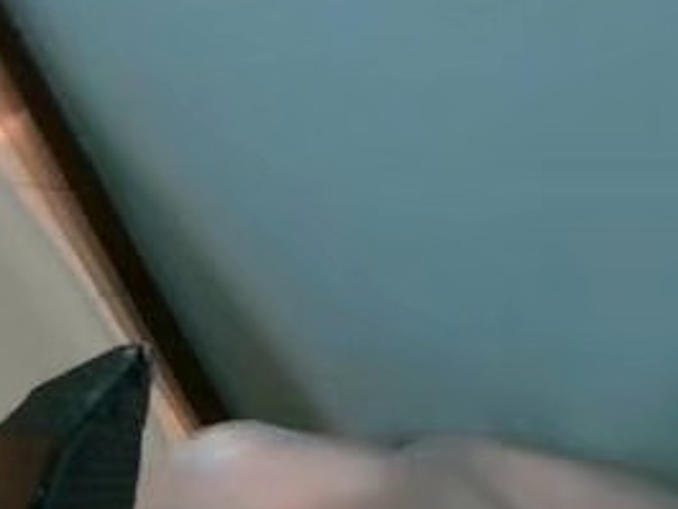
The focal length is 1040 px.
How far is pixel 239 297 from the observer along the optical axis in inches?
11.39

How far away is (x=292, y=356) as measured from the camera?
11.65 inches

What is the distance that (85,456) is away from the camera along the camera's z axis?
0.289ft

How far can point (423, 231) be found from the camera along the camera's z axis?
227mm
